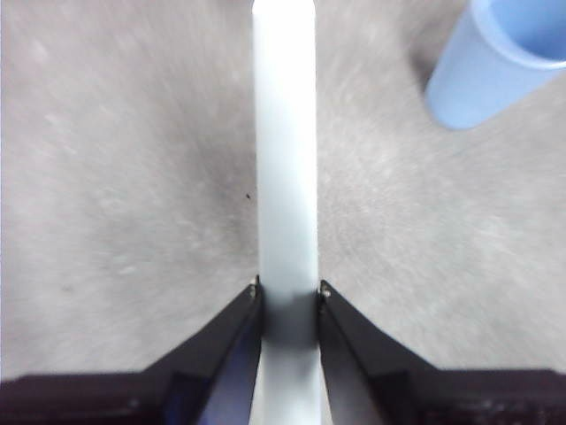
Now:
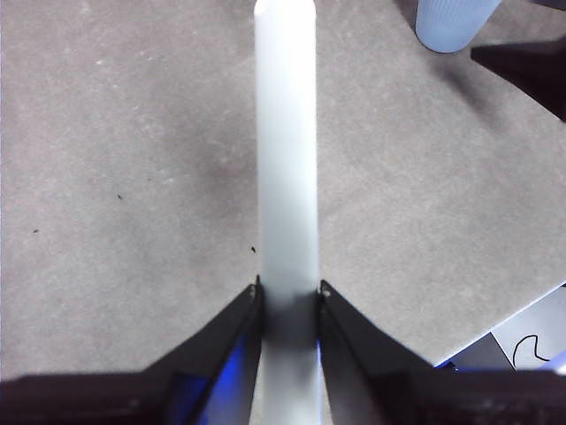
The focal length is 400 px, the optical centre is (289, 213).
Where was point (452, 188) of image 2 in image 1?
[461, 287]
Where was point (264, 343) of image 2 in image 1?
moved
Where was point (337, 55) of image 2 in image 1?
[334, 121]
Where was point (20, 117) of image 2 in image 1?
out of view
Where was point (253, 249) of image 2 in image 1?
hidden
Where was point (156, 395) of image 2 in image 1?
on the gripper
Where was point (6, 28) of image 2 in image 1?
out of view
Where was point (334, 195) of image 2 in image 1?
hidden
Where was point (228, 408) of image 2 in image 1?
on the gripper
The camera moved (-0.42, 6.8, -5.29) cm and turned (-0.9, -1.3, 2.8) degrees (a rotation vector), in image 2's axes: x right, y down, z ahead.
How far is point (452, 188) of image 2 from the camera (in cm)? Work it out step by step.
In image 1: (461, 287)
Lens distortion: small
Without the rotation = (461, 287) rotated by (0.9, 1.3, -2.8) degrees = (475, 272)
Shift in y = 272 − 188 = 84 px
Pixels from centre = 272 − 213 = 59 px
Depth = (focal length × move down − pixels from centre × move ahead) ÷ shift = (400 × 6.8 − 59 × (-5.29)) ÷ 84 = (2720 − (-312.11)) ÷ 84 = 3032.11 ÷ 84 = 36.1 cm
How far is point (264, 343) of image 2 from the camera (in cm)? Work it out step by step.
In image 1: it moved, so can't triangulate
Estimated depth ≈ 12.1 cm
